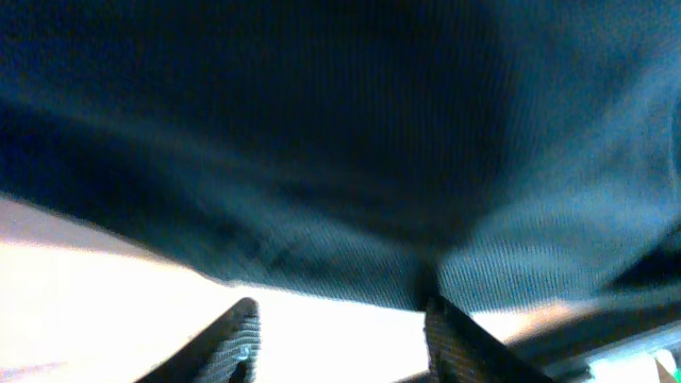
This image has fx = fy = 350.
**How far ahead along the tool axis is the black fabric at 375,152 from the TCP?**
The black fabric at 375,152: 0.8 cm.

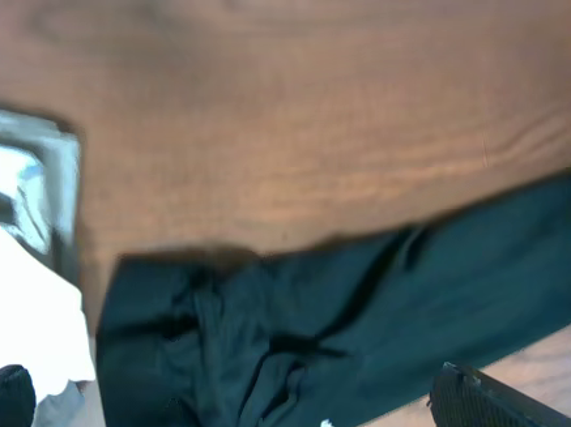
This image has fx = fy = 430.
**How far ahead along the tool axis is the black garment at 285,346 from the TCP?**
The black garment at 285,346: 26.4 cm.

